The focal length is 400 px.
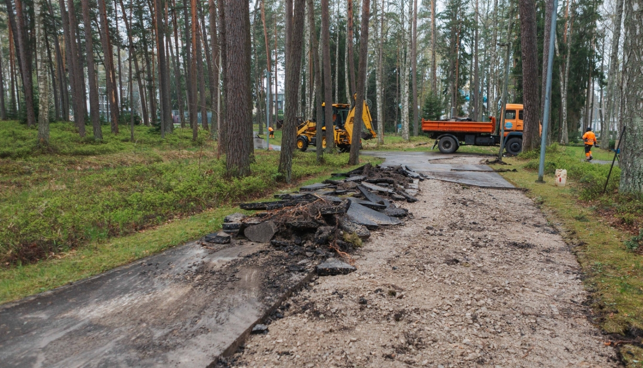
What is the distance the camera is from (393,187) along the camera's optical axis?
1039cm

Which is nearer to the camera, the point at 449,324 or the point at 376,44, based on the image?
the point at 449,324

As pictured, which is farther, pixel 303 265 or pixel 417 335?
pixel 303 265

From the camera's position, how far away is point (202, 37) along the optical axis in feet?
85.3

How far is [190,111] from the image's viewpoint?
104ft

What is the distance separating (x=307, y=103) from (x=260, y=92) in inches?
503

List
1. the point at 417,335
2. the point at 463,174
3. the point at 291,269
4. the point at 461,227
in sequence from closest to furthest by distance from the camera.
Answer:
1. the point at 417,335
2. the point at 291,269
3. the point at 461,227
4. the point at 463,174

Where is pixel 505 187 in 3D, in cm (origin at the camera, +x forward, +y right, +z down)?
(1154, 524, 11)

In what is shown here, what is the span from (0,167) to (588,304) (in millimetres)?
14117

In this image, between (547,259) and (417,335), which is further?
(547,259)

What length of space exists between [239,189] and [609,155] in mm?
25753

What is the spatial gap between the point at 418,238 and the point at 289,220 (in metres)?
2.07

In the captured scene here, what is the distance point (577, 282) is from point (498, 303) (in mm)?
1297

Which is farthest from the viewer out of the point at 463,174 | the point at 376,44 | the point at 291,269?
the point at 376,44

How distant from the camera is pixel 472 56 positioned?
47076mm

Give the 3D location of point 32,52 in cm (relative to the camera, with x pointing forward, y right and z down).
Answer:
(2998, -2145, -973)

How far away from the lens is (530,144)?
61.2 feet

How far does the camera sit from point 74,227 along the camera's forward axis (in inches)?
234

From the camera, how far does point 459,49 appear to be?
44529 mm

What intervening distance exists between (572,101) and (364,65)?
3264 cm

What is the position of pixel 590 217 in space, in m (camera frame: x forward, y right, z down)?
(7.57, 5.05, 0.63)

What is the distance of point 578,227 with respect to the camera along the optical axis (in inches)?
274

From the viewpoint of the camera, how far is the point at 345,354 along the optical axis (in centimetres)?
312
